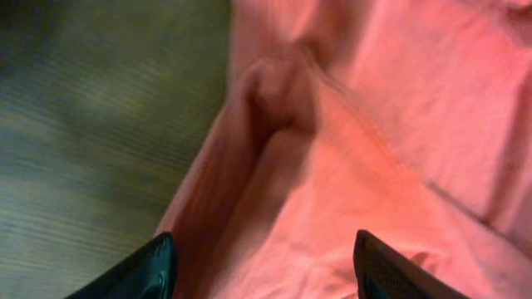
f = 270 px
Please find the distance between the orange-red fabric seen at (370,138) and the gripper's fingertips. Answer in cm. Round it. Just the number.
11
